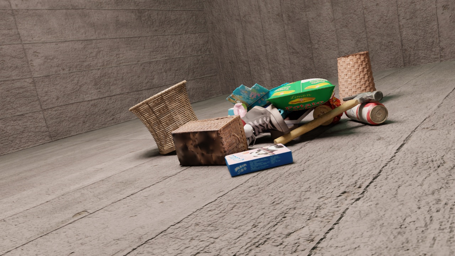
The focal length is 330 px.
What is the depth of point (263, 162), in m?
0.79
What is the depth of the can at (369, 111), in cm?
102.7
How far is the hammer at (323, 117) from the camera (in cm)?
96.8
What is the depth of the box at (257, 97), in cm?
121.7
